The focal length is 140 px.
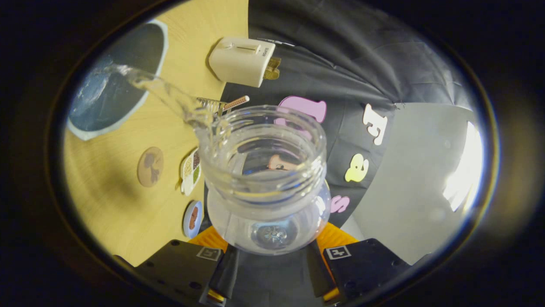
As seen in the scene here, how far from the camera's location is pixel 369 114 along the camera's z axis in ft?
3.049

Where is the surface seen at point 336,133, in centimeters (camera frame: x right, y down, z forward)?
(43.4, -15.5, 88.8)

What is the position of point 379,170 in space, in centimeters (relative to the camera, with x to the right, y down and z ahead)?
(108.9, 18.2, 114.6)

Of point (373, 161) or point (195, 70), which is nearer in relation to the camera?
point (195, 70)

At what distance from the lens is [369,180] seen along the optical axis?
102.9 centimetres

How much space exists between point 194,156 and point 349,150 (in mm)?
960

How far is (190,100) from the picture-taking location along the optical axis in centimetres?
29.4

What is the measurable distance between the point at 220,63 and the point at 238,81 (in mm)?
168

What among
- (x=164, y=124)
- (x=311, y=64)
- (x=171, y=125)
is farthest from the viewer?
(x=311, y=64)

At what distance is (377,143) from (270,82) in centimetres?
102.7

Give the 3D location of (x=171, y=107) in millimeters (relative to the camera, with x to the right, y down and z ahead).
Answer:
(-211, -113, 226)

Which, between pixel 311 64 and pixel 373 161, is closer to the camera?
pixel 311 64

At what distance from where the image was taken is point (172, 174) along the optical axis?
0.294 m

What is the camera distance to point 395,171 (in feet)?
3.314

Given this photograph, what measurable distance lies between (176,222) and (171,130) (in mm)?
303

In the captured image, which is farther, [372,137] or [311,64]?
[372,137]

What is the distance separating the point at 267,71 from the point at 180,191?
0.512m

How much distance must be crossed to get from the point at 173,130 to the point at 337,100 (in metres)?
0.962

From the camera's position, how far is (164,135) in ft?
0.757

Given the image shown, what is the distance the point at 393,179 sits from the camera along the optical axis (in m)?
1.031

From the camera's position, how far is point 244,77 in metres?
0.390

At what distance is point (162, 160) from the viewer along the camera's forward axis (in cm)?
24.1

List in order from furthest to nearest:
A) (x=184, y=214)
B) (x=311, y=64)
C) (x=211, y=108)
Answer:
1. (x=311, y=64)
2. (x=184, y=214)
3. (x=211, y=108)
